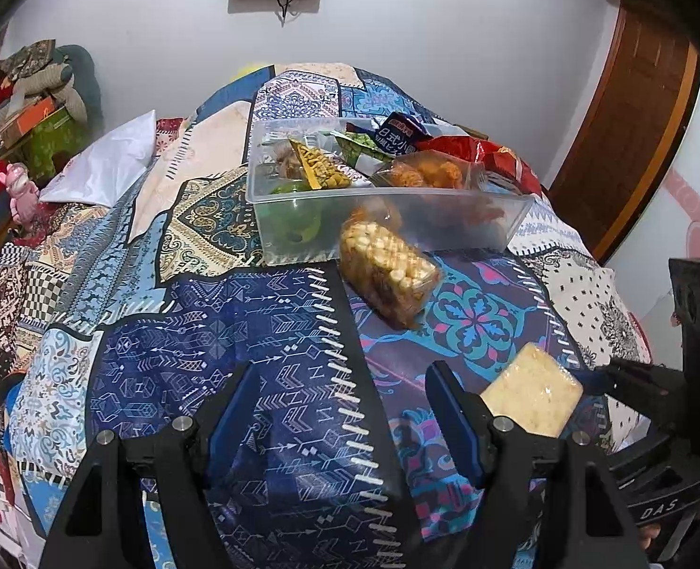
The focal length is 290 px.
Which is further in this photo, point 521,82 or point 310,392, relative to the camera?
point 521,82

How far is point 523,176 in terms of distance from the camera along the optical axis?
0.669 ft

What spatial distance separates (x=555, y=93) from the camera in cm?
125.5

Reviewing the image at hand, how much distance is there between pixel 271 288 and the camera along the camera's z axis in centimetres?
21.9

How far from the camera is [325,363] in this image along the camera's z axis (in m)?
0.178

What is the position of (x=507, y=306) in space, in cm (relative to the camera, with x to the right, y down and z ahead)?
(14.0, 1.9, 23.0)

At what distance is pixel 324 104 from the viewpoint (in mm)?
502

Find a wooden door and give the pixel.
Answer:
(636, 127)

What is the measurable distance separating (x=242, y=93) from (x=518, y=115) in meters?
1.766

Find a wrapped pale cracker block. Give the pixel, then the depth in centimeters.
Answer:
(530, 396), 13.5 centimeters

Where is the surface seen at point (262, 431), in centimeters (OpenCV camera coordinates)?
(-5.1, 8.5, 14.7)

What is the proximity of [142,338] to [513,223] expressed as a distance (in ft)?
1.161

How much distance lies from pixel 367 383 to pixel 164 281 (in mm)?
194

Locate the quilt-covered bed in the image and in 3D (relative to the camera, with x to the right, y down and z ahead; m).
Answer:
(202, 326), at (-0.109, 0.030, 0.194)

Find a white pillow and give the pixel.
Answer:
[103, 165]

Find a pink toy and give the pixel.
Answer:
(21, 193)

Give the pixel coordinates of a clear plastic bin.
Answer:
(438,224)

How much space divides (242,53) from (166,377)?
147.0 centimetres

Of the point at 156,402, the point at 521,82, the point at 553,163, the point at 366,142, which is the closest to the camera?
the point at 156,402

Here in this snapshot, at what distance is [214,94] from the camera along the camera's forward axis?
1.845ft

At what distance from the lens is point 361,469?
13.3 cm

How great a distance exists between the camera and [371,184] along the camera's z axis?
0.810 ft

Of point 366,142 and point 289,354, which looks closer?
point 289,354
